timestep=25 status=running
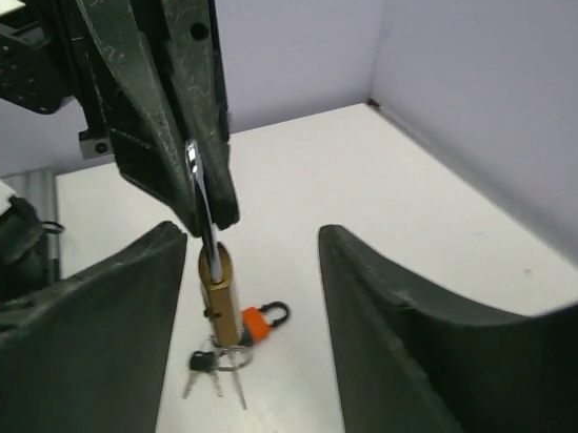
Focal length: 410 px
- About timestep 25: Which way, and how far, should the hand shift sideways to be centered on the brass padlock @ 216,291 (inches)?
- Left by 0.5 in.
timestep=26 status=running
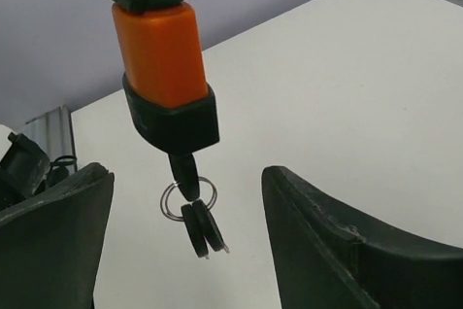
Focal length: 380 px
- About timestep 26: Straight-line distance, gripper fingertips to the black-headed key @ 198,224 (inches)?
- 0.9 in.
